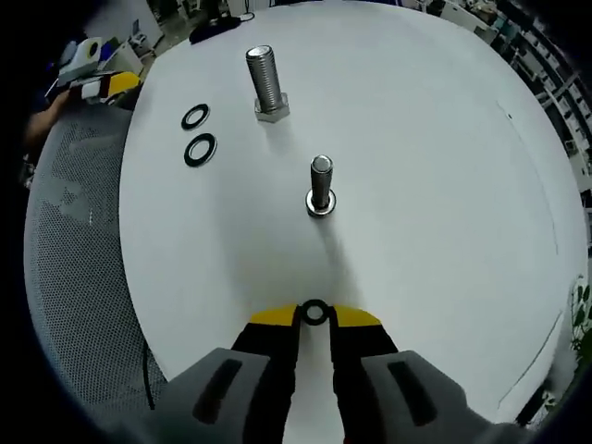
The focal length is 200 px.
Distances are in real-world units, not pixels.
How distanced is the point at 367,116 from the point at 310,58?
11.5cm

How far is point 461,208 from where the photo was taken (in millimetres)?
133

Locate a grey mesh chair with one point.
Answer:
(74,277)

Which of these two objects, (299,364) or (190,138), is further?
(190,138)

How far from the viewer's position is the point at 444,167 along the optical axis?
14.0 centimetres

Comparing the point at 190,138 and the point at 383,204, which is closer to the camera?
the point at 383,204

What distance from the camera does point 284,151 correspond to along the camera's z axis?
0.482 ft

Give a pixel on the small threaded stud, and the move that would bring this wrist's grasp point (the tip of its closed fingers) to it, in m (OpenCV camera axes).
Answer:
(320, 182), offset (-0.005, -0.073, -0.039)

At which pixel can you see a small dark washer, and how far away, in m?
(314, 303), 0.123 m

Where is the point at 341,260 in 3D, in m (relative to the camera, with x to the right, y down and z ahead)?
(0.023, 0.026, 0.129)

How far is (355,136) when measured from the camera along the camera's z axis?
148mm

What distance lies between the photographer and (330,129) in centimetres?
15.0

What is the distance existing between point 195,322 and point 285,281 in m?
0.085

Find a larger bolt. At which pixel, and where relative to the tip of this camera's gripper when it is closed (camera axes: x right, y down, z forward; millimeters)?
(265, 82), offset (-43, -158, -12)

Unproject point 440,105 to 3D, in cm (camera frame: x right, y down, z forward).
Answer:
(15.2, -13.3, 15.7)

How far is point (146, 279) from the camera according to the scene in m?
0.130

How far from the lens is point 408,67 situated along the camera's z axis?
0.564ft

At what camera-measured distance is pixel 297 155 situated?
0.478 ft

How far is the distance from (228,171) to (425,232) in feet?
0.532

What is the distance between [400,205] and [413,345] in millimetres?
111

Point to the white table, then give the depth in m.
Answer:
(444, 185), 0.137 m
